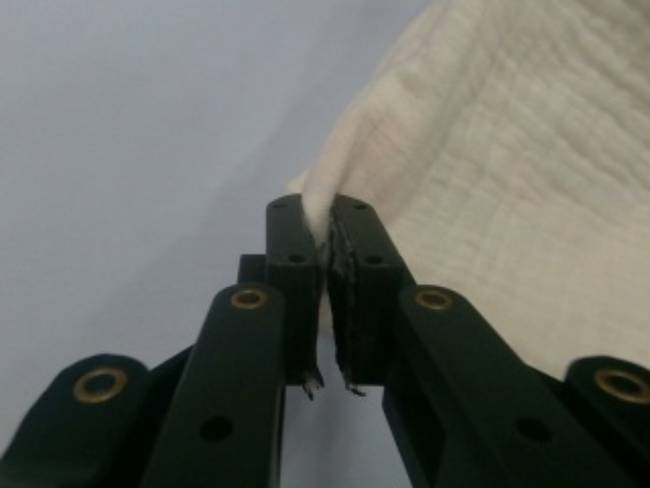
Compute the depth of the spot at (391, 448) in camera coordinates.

0.112 metres from the camera.

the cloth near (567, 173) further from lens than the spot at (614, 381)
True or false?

true

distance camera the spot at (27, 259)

Estimated at 0.107 metres.

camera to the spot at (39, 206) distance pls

I'd say 0.113 metres.

